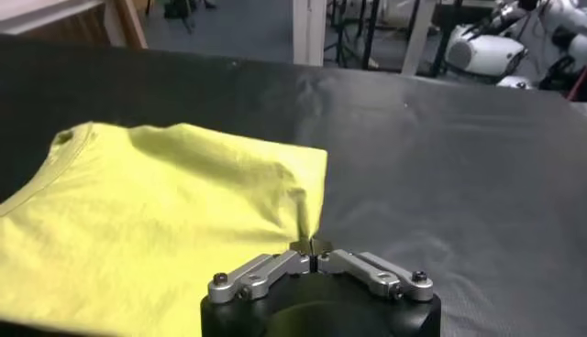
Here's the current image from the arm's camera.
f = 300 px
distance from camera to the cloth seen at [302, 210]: 25.5 centimeters.
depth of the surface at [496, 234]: 26.1 centimeters.
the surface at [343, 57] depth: 222.4 centimeters.
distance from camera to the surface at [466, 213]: 27.7 centimeters.
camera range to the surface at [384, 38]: 291.1 centimeters.
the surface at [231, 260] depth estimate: 24.4 centimeters.
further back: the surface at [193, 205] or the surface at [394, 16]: The surface at [394, 16].
